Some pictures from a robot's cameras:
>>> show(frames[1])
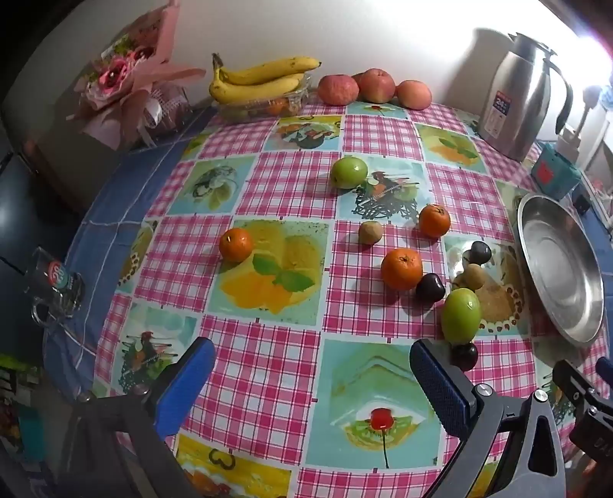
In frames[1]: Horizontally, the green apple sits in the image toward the right.
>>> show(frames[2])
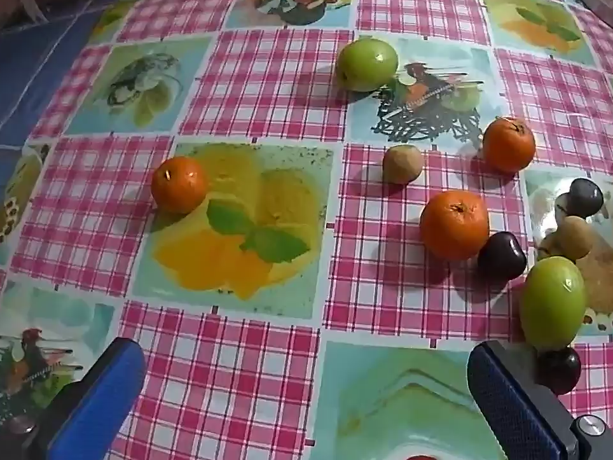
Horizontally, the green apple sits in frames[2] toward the right.
